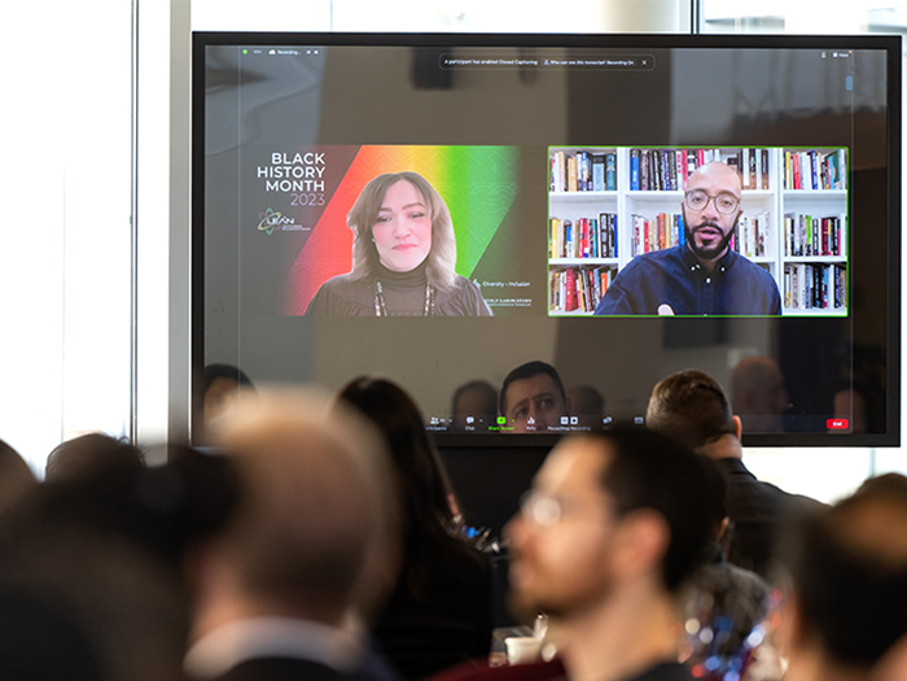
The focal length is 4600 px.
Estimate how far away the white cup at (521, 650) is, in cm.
1053.6
